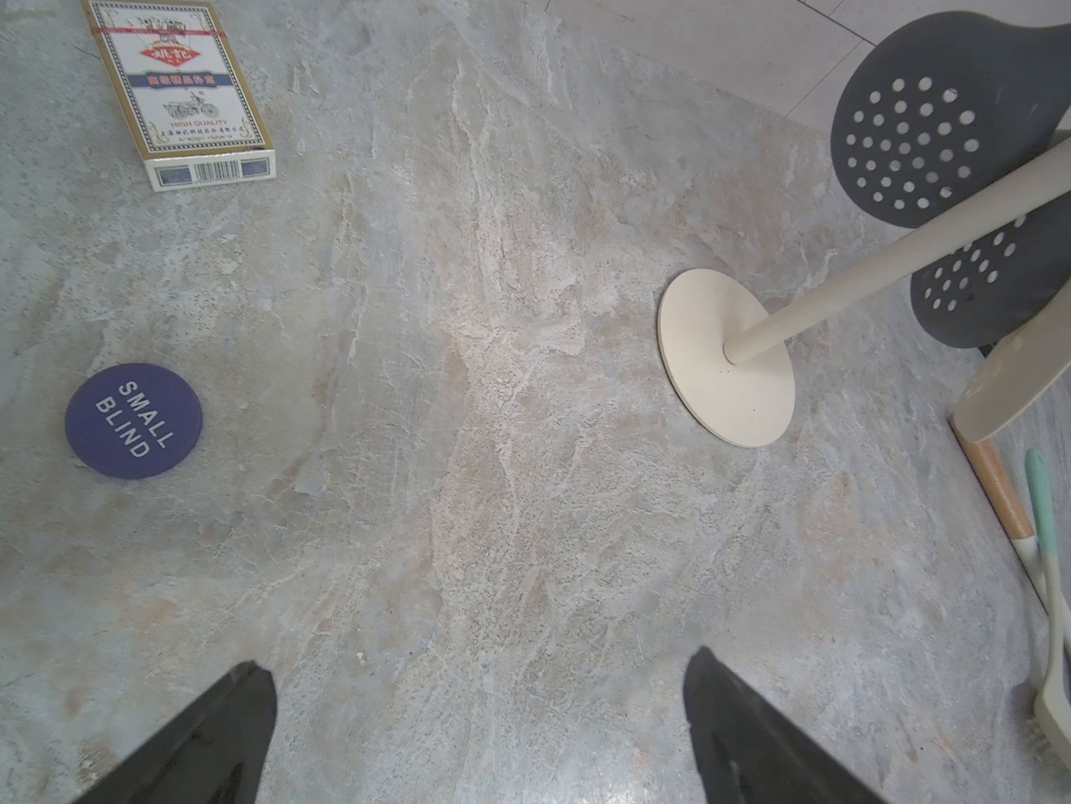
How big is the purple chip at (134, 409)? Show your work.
True size ≈ 4.7 cm
Edges: (134, 363), (134, 479)
Size in the image = 479 - 363 = 116 px
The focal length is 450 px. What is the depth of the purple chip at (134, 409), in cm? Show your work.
Distance from the camera = focal length · true size / size in the image = 450 · 4.7 / 116 = 18.2 cm
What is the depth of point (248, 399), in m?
0.210
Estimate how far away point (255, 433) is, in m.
0.207
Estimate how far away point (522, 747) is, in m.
0.214
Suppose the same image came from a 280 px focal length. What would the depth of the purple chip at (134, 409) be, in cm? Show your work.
Distance from the camera = focal length · true size / size in the image = 280 · 4.7 / 116 = 11.3 cm
